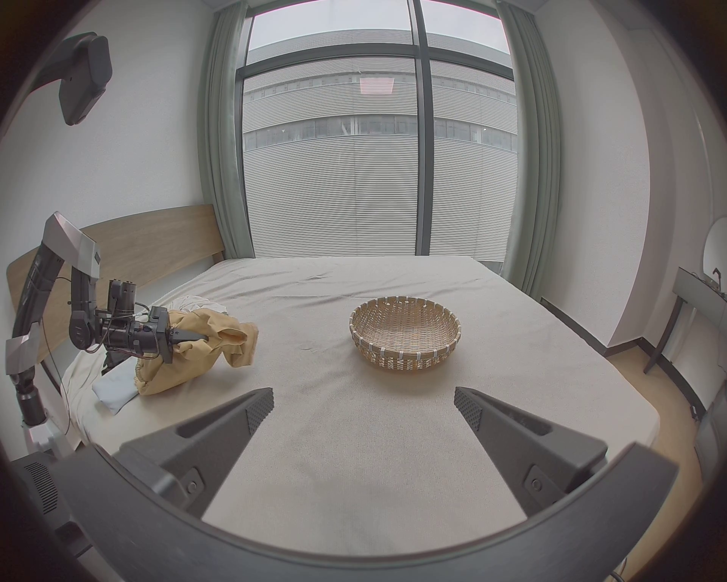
Quick one: the spot at pixel (403, 230) nearer the lens than the spot at pixel (231, 379)?
(A) No (B) Yes
-> (A) No
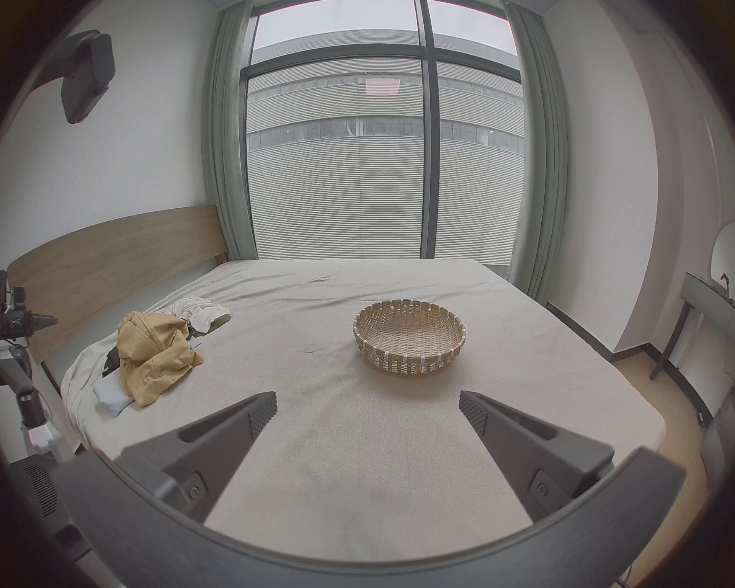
Quick one: the spot at pixel (238, 425) nearer the lens than the spot at pixel (416, 151)?
(A) No (B) Yes
-> (B) Yes
